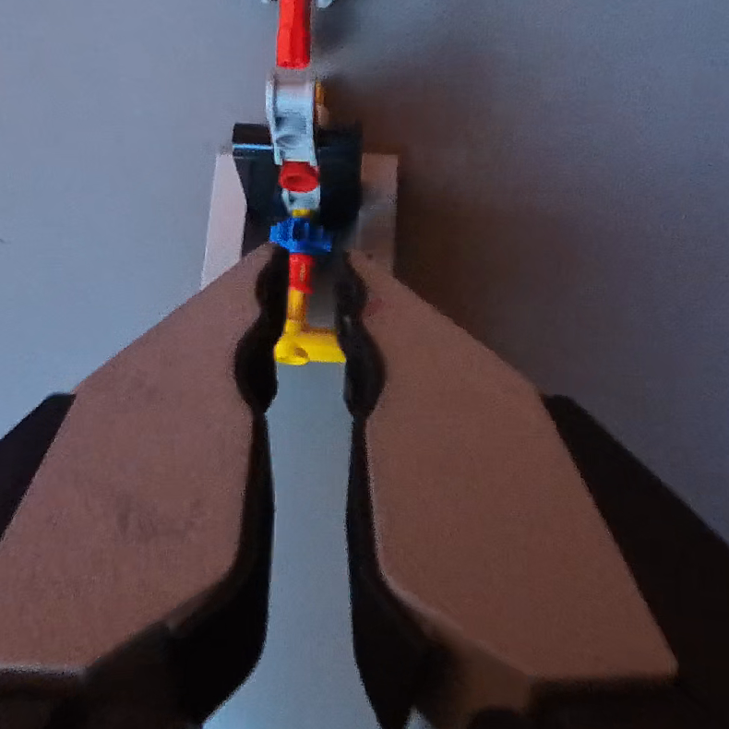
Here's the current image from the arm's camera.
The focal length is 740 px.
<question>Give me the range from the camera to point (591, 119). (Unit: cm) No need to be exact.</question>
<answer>around 17 cm</answer>
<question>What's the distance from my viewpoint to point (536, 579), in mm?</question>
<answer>around 75 mm</answer>
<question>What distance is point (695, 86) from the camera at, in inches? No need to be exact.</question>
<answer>around 7 in</answer>
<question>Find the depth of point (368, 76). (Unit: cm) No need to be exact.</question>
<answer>around 17 cm</answer>
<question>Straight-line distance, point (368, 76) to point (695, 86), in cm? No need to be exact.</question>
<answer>around 7 cm</answer>
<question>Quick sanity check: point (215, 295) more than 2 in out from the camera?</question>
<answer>yes</answer>
